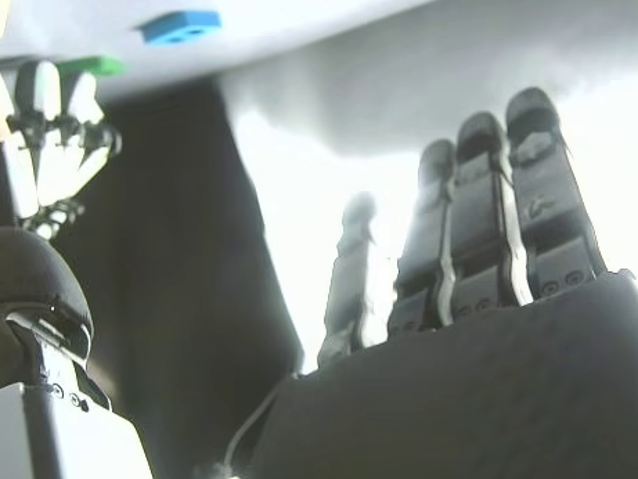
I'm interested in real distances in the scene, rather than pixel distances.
1. how far between the spot at (433, 103) and the spot at (617, 0)
16.4 cm
2. Does the spot at (433, 103) fall at a range of less than 50 cm from the camera? Yes or no?
yes
3. Between the spot at (536, 24) and the spot at (389, 161), how far is it?
19.2 cm
4. Tell me how far into the scene the spot at (536, 24) sits, measured from the camera.
32.5 cm
5. Which one is closer up, the spot at (617, 0) or the spot at (238, 107)?
the spot at (617, 0)
6. i need the depth for the spot at (259, 209)
65.1 cm
7. quick q: the spot at (202, 208) farther from cam than the spot at (389, 161)? Yes or no?
yes
